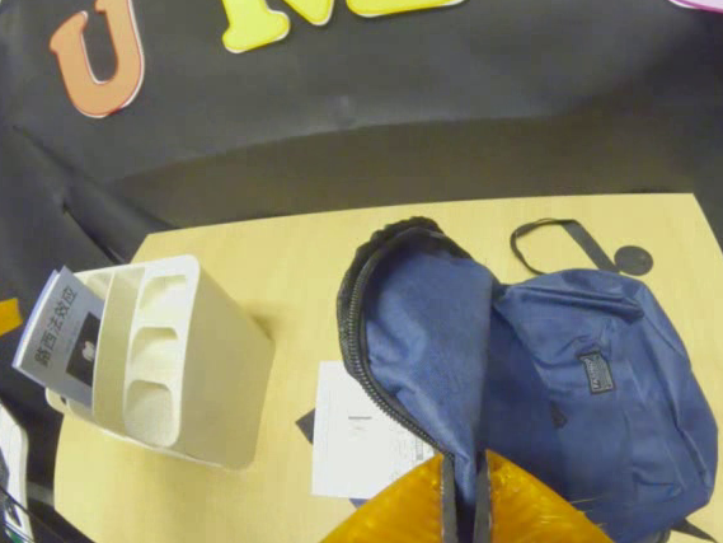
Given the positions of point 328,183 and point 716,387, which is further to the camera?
point 328,183

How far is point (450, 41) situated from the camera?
0.46 meters

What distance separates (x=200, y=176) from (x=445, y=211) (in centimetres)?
47.5

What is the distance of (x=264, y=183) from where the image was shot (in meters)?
0.75

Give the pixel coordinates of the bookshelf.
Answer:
[191, 371]

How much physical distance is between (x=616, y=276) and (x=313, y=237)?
1.649ft

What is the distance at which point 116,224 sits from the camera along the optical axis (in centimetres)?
98.3

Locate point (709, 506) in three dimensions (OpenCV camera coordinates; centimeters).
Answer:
(33.9, 27.3, 24.7)

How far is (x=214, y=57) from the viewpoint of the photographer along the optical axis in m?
0.58

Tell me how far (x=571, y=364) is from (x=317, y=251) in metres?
0.47

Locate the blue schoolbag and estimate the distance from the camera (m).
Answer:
[585, 383], 0.354 m

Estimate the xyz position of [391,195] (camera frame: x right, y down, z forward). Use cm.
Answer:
(4.8, -14.8, 70.1)

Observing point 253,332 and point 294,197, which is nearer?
point 253,332

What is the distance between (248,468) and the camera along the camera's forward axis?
478 mm

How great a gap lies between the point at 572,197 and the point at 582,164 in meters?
0.08

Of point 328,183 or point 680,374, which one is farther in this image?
point 328,183

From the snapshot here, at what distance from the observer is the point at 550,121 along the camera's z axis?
491 mm

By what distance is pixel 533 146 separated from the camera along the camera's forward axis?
21.16 inches

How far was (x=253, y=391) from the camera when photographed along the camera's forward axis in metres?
0.53
